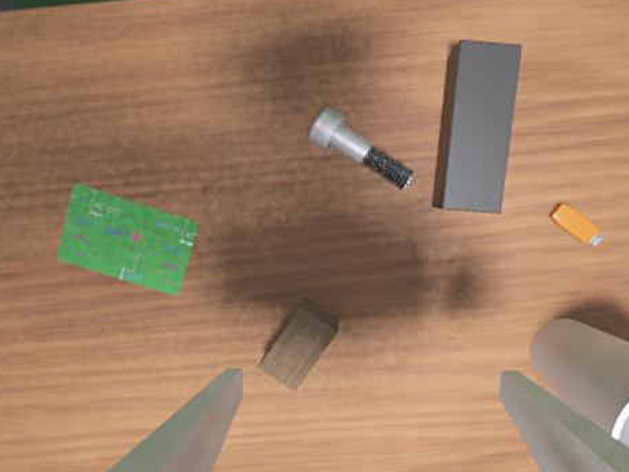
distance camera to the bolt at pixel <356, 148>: 231 mm.
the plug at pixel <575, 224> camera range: 234 mm.
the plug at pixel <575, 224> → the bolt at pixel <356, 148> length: 152 mm.
